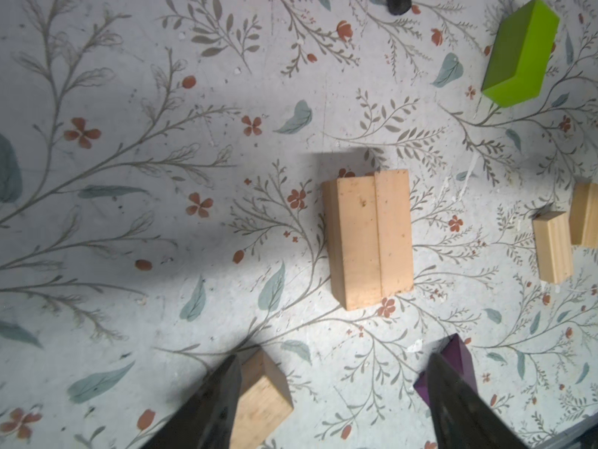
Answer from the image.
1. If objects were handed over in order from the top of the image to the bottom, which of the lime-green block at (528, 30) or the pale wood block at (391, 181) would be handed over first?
The lime-green block
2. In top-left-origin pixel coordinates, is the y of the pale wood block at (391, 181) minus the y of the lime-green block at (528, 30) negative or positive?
Positive
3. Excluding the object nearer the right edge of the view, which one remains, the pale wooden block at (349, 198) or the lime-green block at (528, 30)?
The pale wooden block
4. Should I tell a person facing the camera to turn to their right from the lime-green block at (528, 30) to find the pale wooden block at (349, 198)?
Yes
